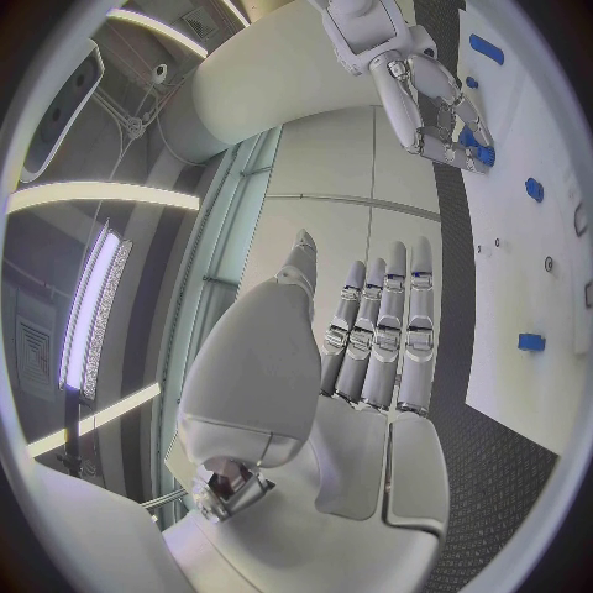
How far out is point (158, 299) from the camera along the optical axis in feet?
4.552

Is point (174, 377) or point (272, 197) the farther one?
point (174, 377)

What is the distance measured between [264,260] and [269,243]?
3.64 inches

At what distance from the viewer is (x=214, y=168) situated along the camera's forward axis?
1481mm

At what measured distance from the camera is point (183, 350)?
167.9 cm

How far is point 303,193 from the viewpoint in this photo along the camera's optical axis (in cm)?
102.3

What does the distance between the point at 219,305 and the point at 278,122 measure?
1.622m

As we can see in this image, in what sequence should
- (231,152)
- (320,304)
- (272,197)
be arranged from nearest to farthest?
(320,304), (272,197), (231,152)

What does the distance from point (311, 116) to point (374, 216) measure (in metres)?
0.942

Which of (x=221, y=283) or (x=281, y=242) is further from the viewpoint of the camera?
(x=221, y=283)

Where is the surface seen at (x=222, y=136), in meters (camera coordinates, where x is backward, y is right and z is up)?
(-1.174, -0.708, 1.212)

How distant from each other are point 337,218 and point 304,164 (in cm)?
45.1

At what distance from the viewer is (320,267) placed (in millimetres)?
915

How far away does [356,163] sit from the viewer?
0.890 m

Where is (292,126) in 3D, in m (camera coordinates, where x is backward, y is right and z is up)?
(-1.143, -0.061, 1.189)

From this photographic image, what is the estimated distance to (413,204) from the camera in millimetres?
740

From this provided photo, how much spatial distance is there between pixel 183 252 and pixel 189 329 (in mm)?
778

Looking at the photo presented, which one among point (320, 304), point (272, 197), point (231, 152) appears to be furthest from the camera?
point (231, 152)

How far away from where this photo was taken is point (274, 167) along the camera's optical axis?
1157 mm

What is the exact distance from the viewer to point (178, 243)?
4.622ft

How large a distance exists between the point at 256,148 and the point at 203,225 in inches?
44.75

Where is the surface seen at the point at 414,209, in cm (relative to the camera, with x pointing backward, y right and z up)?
(-73.7, 63.0, 39.5)
